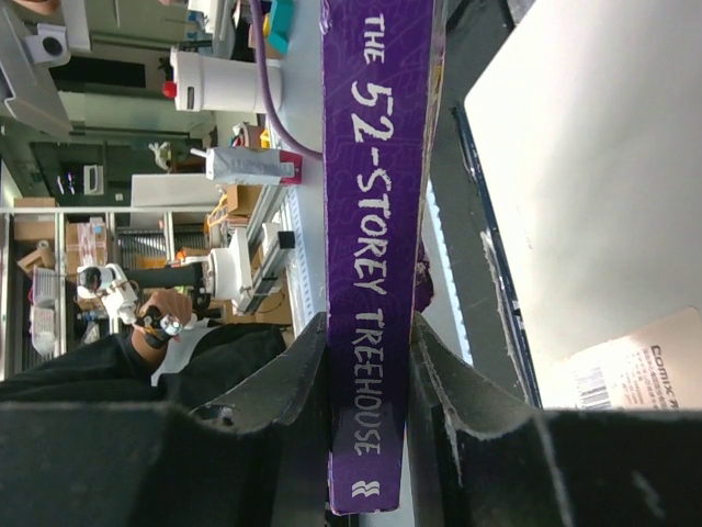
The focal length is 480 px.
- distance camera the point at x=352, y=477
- 12.5 cm
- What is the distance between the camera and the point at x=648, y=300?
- 18.8 cm
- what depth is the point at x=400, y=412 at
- 11.8 cm
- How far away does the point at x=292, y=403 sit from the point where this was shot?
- 7.8 cm
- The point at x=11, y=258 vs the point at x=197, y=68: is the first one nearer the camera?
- no
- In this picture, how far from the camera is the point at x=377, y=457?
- 12.3 cm
